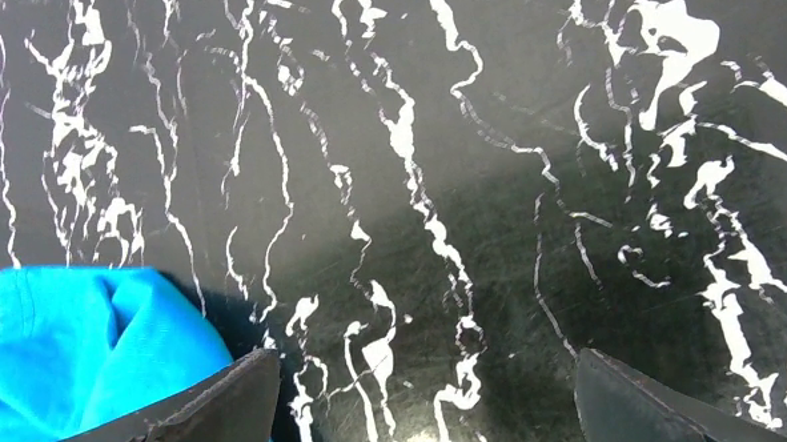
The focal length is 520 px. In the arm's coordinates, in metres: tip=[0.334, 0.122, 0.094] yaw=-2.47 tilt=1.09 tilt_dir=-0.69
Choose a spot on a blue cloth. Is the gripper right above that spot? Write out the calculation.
Blue cloth: at (99, 344)
Where the gripper would land: (497, 372)
Offset right in the picture ≈ -0.204 m
Offset up in the picture ≈ 0.017 m
Picture right, in the arm's axes = (cos(yaw), sin(yaw)) = (cos(-2.47), sin(-2.47)) = (-0.783, -0.622)
Picture up, in the arm's axes = (-sin(yaw), cos(yaw)) = (0.622, -0.783)
Move = offset right * picture right + offset up * picture up = -0.204 * (-0.783, -0.622) + 0.017 * (0.622, -0.783) = (0.170, 0.114) m
Goal = tip + move = (0.334, 0.122) + (0.170, 0.114) = (0.504, 0.236) m
Distance to move = sqrt(0.170^2 + 0.114^2) = 0.205 m
Lined up (within 0.02 m)? 0.205 >= 0.02, so no
